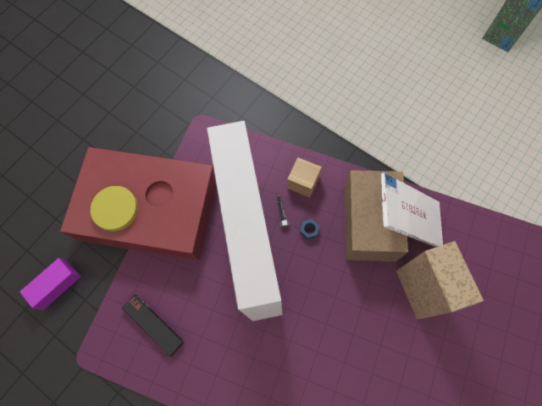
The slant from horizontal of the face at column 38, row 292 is 0°.
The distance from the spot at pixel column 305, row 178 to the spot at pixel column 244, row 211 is 153 mm.
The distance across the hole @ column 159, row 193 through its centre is 31 mm.
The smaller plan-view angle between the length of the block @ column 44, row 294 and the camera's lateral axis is 45°.
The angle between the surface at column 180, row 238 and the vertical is 90°.
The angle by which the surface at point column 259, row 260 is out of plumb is 90°.
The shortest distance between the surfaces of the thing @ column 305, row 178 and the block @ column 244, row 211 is 36 mm.
